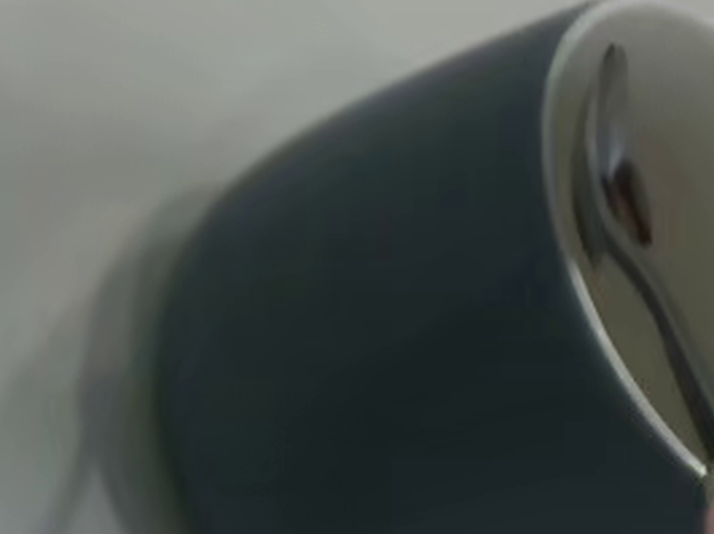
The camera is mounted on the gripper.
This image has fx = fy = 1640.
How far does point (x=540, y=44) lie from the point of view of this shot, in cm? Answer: about 22.6 cm
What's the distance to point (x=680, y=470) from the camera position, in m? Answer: about 0.205 m
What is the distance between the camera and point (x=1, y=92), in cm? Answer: about 27.5 cm
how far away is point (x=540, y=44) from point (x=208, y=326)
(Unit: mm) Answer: about 63 mm
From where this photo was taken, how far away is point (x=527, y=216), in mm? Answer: about 208 mm
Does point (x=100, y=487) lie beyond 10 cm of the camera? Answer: yes
